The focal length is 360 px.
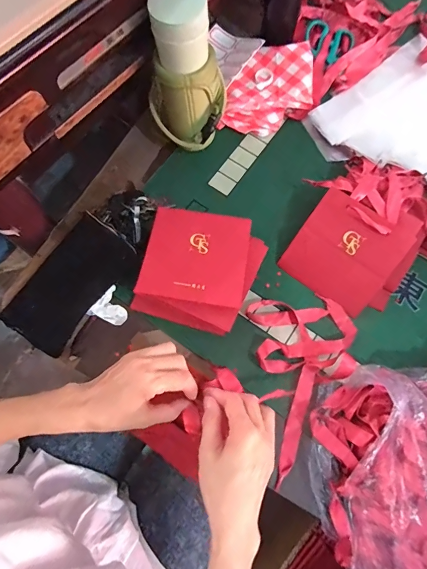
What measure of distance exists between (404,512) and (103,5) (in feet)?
1.99

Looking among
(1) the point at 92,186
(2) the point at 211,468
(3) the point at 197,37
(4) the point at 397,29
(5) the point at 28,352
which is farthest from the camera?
(5) the point at 28,352

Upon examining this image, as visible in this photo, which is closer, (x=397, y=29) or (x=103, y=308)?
(x=103, y=308)

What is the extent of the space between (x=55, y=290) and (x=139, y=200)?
0.18 m

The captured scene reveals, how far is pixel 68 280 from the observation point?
510 mm

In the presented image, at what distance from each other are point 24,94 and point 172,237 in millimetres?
234

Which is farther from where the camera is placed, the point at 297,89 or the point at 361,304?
the point at 297,89

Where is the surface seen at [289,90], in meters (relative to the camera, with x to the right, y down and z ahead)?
(0.128, -0.328, 0.595)

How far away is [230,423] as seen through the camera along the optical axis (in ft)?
1.19

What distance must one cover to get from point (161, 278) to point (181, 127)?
0.789 feet

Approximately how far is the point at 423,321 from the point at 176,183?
442 millimetres

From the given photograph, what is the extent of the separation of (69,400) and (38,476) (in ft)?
0.54

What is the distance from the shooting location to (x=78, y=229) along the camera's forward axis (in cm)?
51.5

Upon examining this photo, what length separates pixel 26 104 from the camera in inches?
14.61

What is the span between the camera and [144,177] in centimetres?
58.9

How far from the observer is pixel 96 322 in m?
0.52

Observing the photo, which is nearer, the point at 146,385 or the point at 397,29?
the point at 146,385

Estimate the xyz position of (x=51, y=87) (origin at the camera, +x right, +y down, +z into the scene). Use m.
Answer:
(-0.174, -0.212, 0.382)

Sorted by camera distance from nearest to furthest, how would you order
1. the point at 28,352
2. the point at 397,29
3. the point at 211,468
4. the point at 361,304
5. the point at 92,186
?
the point at 211,468 < the point at 361,304 < the point at 92,186 < the point at 397,29 < the point at 28,352

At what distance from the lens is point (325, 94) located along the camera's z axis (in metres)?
0.62

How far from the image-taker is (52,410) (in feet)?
1.20

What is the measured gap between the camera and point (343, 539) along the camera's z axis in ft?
1.40

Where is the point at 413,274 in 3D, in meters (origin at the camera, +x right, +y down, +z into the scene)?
(0.305, -0.015, 0.542)
